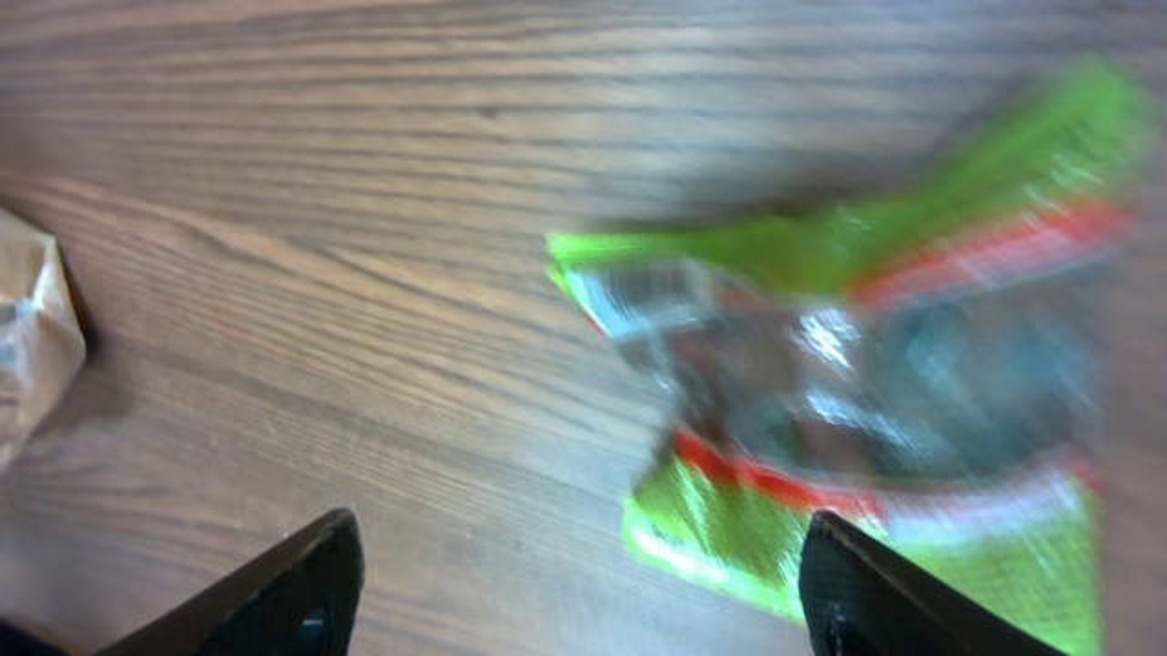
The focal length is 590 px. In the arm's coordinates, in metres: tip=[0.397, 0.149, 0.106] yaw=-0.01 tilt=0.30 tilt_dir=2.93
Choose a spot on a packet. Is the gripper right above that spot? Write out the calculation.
Packet: pixel (861, 338)
Where the gripper would land: (679, 315)
Error right in the image: about 0.055 m
Error up in the image: about 0.000 m
Image right, in the arm's axes = (cos(yaw), sin(yaw)) = (cos(-0.01), sin(-0.01)) = (1.000, -0.010)
Image up, in the arm's axes = (-sin(yaw), cos(yaw)) = (0.010, 1.000)
Move = error right * image right + error up * image up = 0.055 * (1.000, -0.010) + 0.000 * (0.010, 1.000) = (0.055, -0.001) m
New position = tip + move = (0.397, 0.149) + (0.055, -0.001) = (0.452, 0.148) m
Distance to move = sqrt(0.055^2 + (-0.001)^2) = 0.055 m
Lined up (within 0.02 m)? 0.055 >= 0.02, so no
